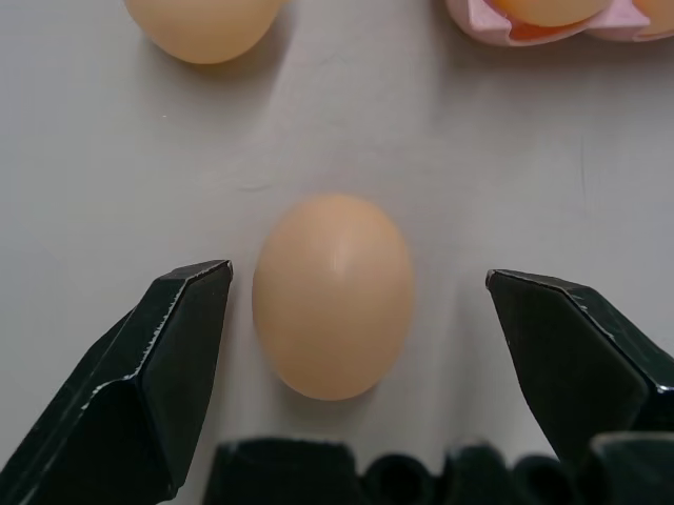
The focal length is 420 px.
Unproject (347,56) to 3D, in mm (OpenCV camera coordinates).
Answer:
(4, -60, 126)

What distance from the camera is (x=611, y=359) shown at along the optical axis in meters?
0.062

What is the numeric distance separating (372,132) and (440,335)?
6.2cm

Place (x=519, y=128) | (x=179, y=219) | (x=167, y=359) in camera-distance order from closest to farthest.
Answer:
1. (x=167, y=359)
2. (x=179, y=219)
3. (x=519, y=128)

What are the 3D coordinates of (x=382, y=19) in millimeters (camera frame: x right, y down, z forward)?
(16, -73, 130)

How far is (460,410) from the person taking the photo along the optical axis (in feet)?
0.362

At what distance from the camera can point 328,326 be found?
0.084m

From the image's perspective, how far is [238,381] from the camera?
4.09 inches

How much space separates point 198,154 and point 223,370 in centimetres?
5.8

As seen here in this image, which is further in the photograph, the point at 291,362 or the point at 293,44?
the point at 293,44

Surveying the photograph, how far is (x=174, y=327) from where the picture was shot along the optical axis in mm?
65

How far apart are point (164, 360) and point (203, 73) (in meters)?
0.086

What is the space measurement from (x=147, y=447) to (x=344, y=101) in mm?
102

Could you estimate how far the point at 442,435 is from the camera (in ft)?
0.356

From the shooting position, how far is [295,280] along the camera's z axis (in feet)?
0.285

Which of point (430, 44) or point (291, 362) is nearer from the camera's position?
point (291, 362)

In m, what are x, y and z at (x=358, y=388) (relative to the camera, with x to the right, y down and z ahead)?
(0.006, 0.029, 0.090)

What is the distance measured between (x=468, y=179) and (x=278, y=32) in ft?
0.234

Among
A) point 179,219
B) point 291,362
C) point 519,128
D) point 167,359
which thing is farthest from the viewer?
point 519,128

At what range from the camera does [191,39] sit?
0.099 metres

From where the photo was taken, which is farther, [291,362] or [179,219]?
[179,219]

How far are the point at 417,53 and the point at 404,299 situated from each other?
8.3 cm

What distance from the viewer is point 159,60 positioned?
11.3 centimetres
